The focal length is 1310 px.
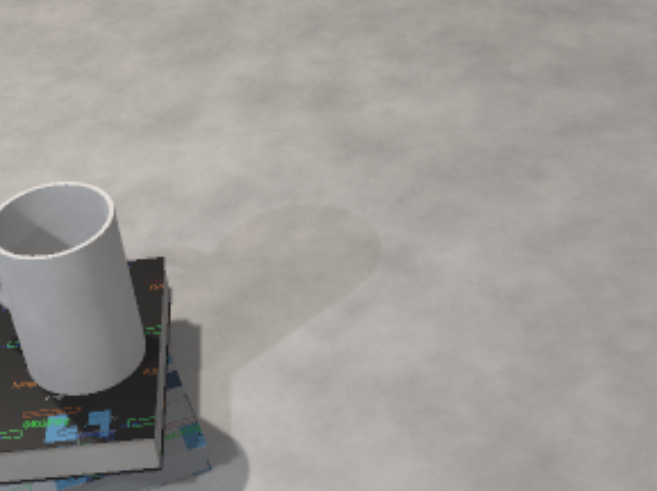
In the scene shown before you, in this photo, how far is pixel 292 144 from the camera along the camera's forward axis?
1.108 meters

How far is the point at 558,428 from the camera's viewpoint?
0.822 metres

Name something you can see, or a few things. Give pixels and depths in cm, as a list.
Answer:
- mug [64,292]: 75.6 cm

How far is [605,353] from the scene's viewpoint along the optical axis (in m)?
0.873

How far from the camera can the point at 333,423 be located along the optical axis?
841 mm

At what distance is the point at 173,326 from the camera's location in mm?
932

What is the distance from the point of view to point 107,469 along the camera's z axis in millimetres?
787

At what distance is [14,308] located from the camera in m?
0.776

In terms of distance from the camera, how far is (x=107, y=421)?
783mm
